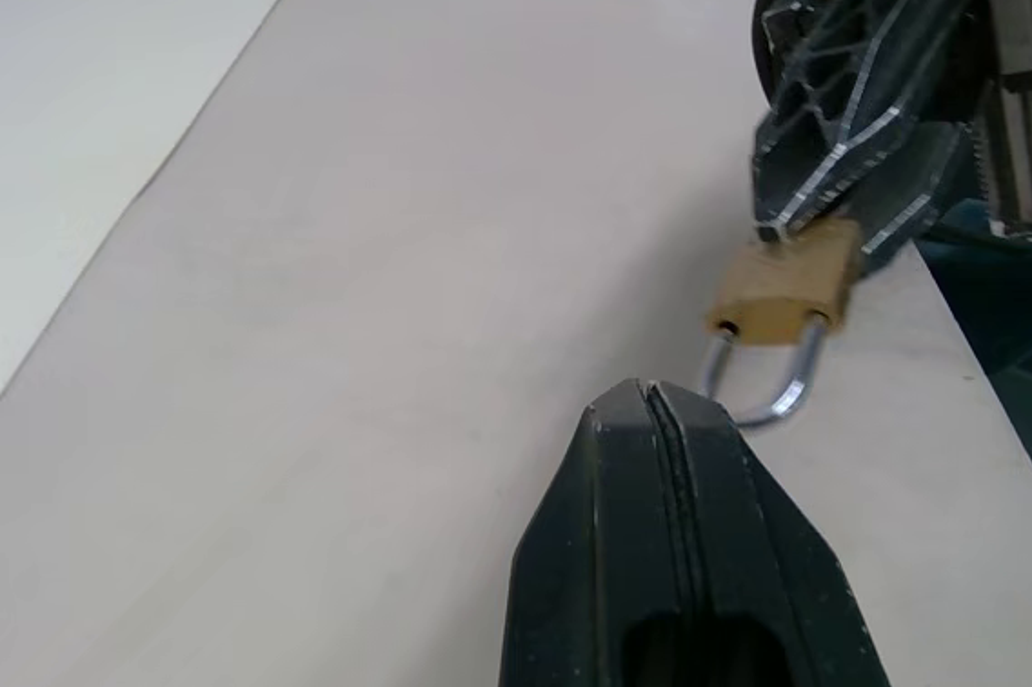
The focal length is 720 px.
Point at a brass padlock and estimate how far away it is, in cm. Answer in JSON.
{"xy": [785, 289], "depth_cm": 11.6}
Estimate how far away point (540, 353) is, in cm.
27.0
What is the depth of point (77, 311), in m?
0.249
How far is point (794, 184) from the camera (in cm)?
12.1
